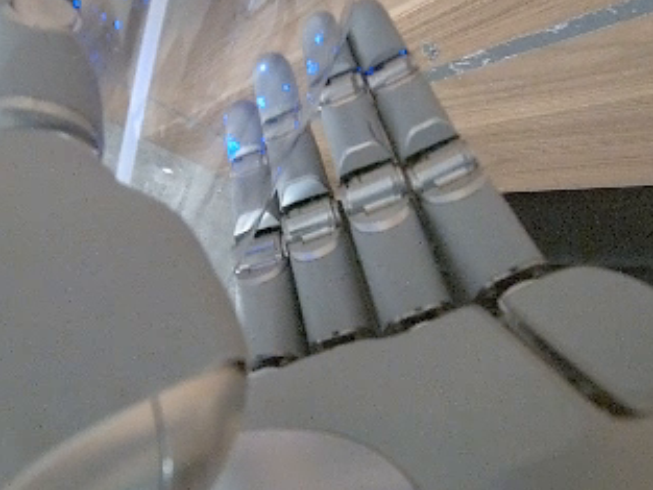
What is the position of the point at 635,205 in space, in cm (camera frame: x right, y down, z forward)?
(32.5, -4.0, 54.0)

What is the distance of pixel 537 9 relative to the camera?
329 mm

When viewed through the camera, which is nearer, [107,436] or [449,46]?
[107,436]

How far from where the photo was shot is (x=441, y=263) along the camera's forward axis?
10.2 cm

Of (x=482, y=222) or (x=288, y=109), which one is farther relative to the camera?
(x=288, y=109)

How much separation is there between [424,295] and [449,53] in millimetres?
344

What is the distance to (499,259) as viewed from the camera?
0.308 feet

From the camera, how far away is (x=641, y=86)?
381 millimetres

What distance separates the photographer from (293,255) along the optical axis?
116mm

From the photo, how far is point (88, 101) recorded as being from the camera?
78mm

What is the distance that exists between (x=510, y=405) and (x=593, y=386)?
11mm

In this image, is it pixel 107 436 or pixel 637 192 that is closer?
pixel 107 436

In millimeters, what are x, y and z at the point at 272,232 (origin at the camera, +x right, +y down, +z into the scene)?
(-15, -3, 122)

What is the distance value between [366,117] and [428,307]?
0.158 ft

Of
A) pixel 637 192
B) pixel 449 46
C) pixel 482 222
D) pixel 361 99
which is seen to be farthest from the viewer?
pixel 637 192

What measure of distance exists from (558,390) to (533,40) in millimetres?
355

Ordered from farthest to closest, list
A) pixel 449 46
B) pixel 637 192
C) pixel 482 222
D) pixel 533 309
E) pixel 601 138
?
pixel 637 192 → pixel 601 138 → pixel 449 46 → pixel 482 222 → pixel 533 309

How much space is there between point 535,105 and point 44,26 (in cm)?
43.7

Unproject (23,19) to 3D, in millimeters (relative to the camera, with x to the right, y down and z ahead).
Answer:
(-56, -38, 78)

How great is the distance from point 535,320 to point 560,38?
1.113 feet

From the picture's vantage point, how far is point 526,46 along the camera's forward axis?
368 mm

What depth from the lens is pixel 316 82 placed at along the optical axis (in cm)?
12.5

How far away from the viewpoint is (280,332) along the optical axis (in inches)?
4.26
